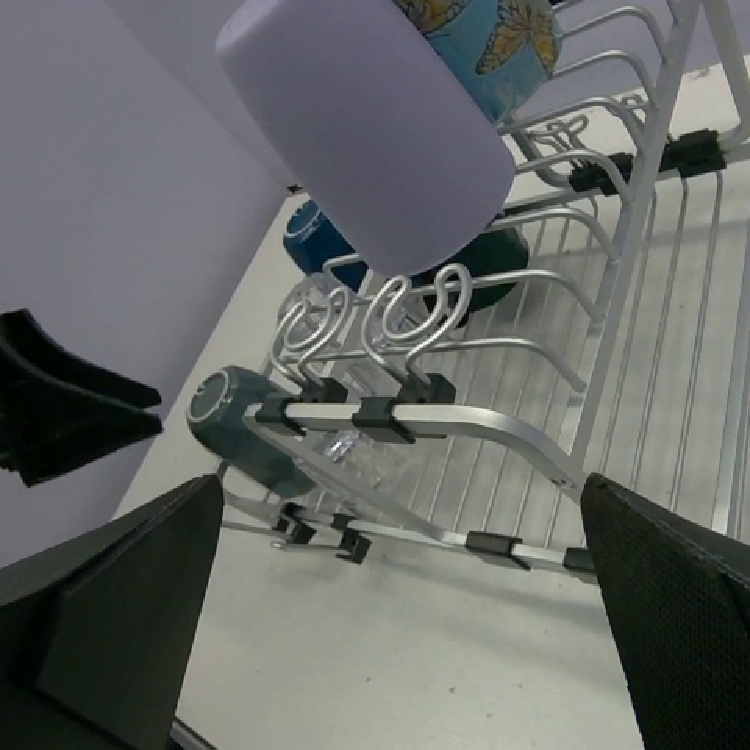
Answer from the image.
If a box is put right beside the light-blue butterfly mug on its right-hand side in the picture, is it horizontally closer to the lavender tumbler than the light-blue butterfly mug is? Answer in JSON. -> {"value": "no"}
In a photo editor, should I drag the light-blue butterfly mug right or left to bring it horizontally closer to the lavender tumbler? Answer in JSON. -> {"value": "left"}
